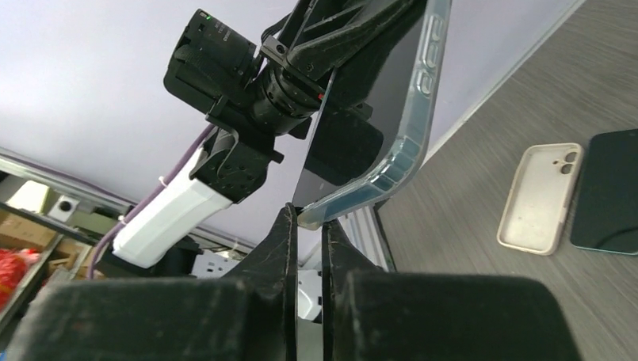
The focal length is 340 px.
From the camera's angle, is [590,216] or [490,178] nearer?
[590,216]

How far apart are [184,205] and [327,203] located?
282 mm

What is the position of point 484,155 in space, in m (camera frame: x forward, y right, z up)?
(0.566, 0.275, 0.041)

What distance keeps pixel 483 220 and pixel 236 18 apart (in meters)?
0.520

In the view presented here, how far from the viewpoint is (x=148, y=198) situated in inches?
15.54

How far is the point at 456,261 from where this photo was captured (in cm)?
52.4

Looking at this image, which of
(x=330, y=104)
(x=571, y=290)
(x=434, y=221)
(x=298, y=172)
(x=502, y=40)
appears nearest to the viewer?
(x=330, y=104)

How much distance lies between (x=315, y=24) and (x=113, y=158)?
683 mm

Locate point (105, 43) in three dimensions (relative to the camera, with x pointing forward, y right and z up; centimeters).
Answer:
(58.6, -36.8, 23.6)

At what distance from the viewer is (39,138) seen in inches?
26.79

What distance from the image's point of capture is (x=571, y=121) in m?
0.461

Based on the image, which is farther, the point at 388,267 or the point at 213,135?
the point at 388,267

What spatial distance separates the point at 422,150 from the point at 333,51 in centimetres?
9.7

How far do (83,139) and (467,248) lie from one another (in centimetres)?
74.8

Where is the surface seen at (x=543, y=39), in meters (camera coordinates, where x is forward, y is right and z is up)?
(0.566, 0.375, 0.235)

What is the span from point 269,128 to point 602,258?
0.380 metres

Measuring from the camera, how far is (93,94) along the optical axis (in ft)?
2.088

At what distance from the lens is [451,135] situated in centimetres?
65.9

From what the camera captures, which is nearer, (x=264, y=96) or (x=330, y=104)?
(x=330, y=104)

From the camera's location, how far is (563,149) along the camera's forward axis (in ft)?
1.477

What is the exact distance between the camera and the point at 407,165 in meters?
0.099

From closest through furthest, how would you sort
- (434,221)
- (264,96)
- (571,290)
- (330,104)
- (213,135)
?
(330,104)
(264,96)
(213,135)
(571,290)
(434,221)

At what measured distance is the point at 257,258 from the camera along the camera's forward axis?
0.090m
